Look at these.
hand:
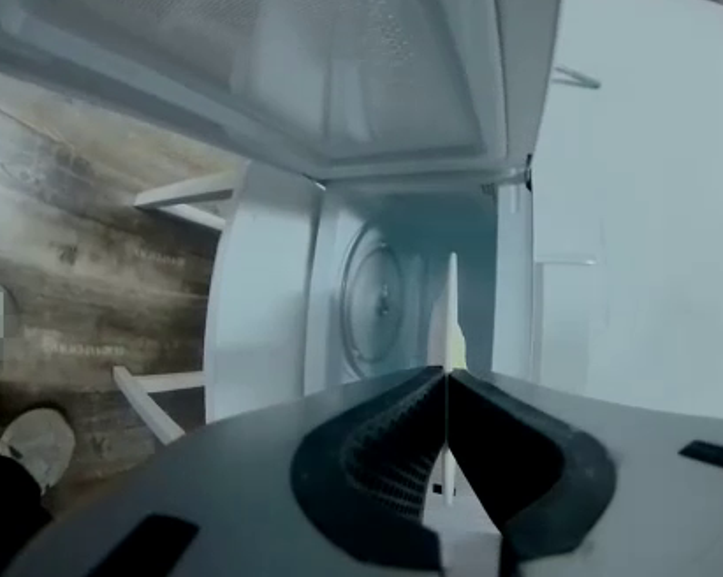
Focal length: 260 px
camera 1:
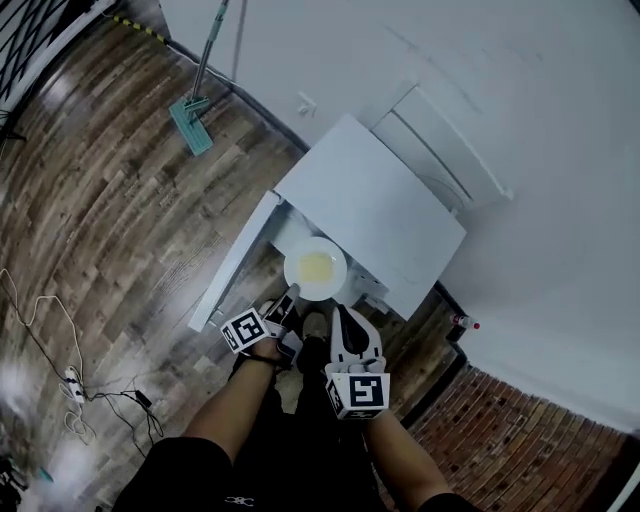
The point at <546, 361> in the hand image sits 433 millimetres from the camera.
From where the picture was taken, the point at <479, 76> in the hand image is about 90 millimetres away.
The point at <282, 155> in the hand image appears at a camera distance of 229 millimetres.
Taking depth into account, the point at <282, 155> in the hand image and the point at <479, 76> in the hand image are 189 millimetres apart.
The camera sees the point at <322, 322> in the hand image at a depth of 306 millimetres.
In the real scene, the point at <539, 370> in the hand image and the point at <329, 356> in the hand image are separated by 402 millimetres, point to point.
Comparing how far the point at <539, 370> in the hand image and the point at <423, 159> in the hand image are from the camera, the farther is the point at <539, 370> in the hand image.
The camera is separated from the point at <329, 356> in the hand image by 310 millimetres.
